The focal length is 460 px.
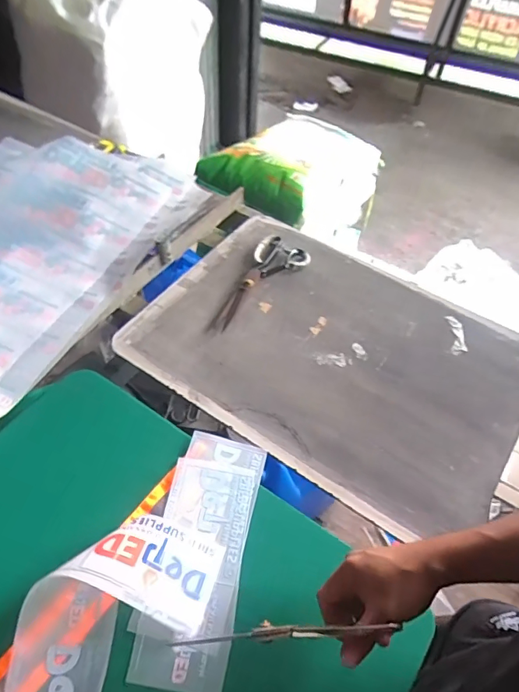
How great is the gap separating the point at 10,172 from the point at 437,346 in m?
0.80

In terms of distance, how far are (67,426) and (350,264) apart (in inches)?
20.85

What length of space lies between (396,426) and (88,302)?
0.50 meters

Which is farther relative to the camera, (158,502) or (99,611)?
(158,502)

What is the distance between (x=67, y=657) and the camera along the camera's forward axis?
1.401ft

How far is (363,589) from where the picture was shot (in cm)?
38.7

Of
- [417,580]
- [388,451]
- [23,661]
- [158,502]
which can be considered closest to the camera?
[417,580]

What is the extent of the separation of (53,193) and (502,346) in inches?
31.69

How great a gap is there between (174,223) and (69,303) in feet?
0.81

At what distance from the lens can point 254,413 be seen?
24.57 inches

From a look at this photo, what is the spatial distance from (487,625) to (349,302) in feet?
1.58

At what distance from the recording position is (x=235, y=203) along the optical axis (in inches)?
36.63

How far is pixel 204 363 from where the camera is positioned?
2.222 feet

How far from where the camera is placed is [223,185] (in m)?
1.48

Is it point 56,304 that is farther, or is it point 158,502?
point 56,304

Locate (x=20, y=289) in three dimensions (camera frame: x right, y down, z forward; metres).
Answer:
(-0.385, -0.088, 0.732)

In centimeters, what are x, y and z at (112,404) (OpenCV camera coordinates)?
(-20.4, 8.3, 62.0)

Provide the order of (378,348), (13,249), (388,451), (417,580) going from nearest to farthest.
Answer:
(417,580)
(388,451)
(378,348)
(13,249)

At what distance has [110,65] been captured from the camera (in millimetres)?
1695

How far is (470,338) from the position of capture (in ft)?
2.40

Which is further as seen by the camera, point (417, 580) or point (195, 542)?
point (195, 542)

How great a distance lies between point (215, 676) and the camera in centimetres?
42.8

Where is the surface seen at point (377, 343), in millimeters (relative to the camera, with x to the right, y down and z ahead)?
(181, -1, 716)
